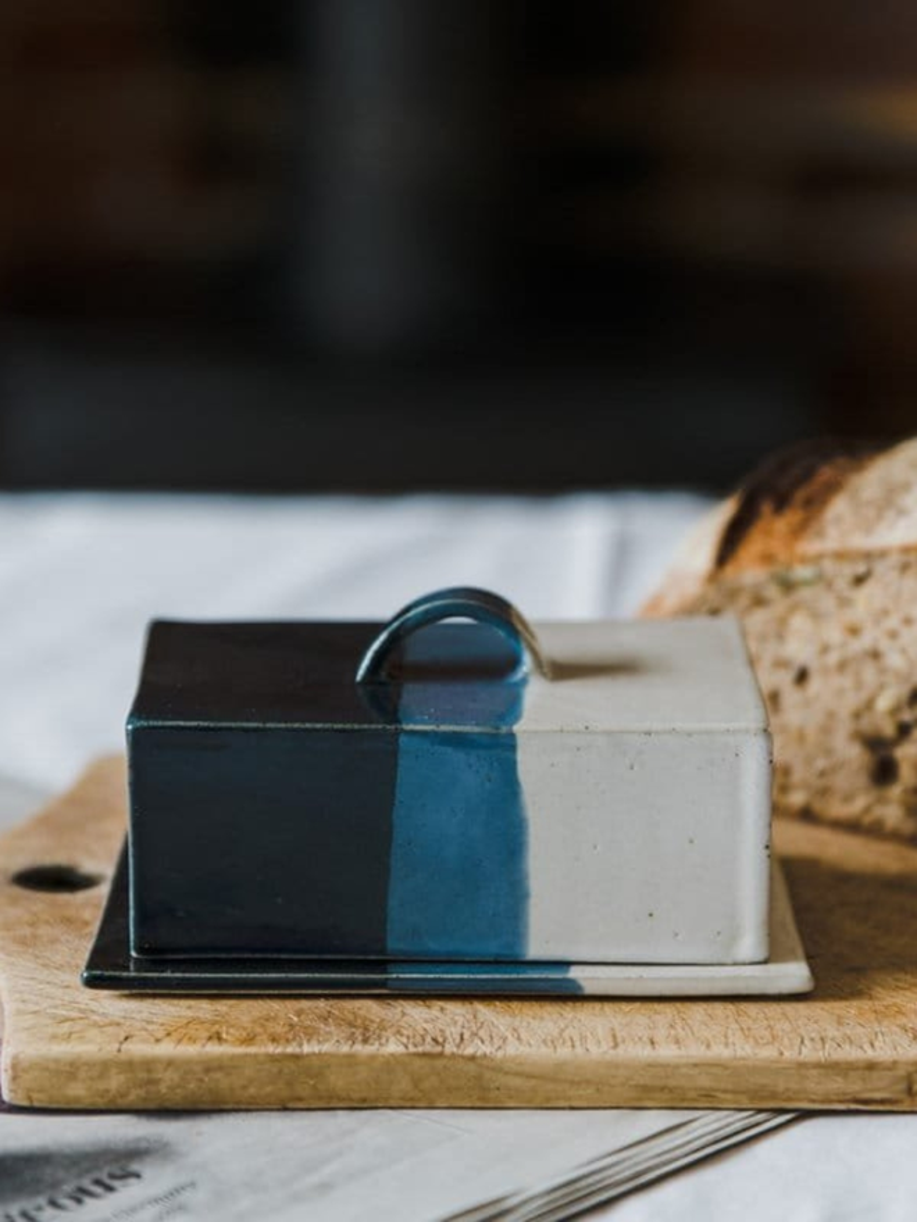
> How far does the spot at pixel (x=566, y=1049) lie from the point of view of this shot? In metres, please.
Maybe 0.686 metres.
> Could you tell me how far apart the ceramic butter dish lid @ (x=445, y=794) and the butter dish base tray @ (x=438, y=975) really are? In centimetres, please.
About 4.4 centimetres apart.
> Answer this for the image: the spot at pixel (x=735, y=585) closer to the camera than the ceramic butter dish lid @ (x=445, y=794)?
no
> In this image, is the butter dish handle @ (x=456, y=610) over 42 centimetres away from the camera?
yes
